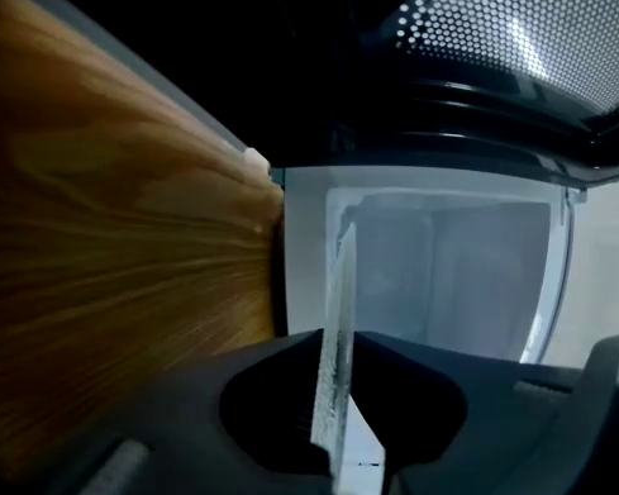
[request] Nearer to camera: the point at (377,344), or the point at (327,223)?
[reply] the point at (377,344)
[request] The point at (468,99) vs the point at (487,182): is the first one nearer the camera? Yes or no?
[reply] yes
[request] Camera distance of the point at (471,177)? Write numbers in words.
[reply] eight centimetres
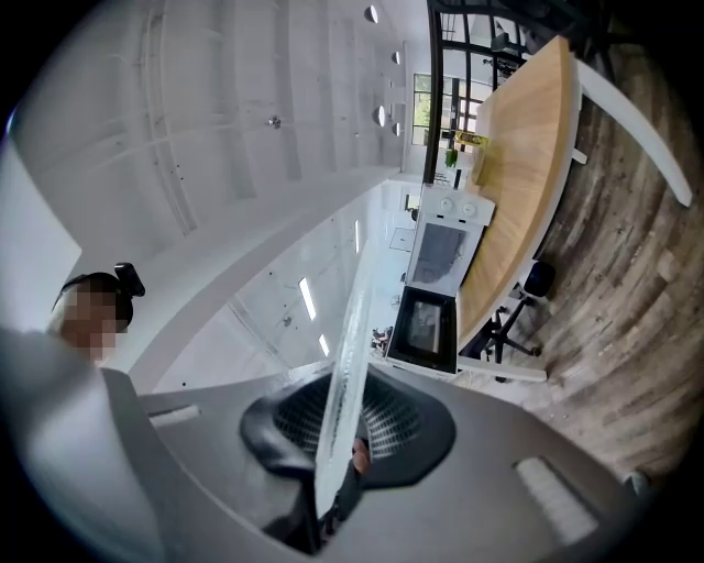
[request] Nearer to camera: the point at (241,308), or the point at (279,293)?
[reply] the point at (241,308)
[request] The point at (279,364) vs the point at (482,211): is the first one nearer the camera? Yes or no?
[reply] no
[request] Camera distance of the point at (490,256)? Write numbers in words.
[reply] forty-three centimetres
